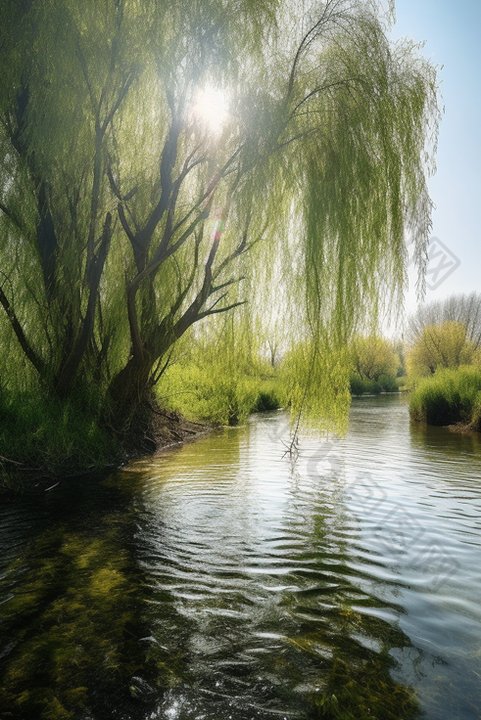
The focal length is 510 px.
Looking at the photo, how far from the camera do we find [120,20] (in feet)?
19.3

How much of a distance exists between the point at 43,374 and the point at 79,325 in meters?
0.93

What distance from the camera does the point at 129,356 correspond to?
8.58 m

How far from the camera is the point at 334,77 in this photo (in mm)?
6554

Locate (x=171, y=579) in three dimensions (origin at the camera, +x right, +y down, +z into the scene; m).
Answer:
(-0.48, 1.52, 3.53)

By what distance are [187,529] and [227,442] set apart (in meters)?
6.12

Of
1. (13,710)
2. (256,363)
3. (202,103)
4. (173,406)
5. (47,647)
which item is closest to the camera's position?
(13,710)

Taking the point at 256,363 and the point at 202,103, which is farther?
the point at 256,363

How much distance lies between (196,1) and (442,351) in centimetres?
2296

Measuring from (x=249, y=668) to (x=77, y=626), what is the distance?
3.29 ft

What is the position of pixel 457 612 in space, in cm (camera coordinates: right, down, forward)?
(134, 156, 323)

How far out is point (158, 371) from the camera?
9.63 m

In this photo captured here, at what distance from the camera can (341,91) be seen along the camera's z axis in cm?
649

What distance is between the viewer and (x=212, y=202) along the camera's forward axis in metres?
7.71

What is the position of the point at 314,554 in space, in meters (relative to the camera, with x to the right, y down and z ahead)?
(0.59, 1.55, 4.13)

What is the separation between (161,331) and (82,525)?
4348 millimetres

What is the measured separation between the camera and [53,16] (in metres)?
5.63

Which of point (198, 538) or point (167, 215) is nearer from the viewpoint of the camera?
point (198, 538)

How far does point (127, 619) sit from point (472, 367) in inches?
679

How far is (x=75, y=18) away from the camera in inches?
230

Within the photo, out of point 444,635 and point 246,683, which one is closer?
point 246,683

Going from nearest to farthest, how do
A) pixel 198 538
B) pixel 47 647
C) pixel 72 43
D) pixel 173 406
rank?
pixel 47 647 → pixel 198 538 → pixel 72 43 → pixel 173 406

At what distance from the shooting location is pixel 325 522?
16.7ft
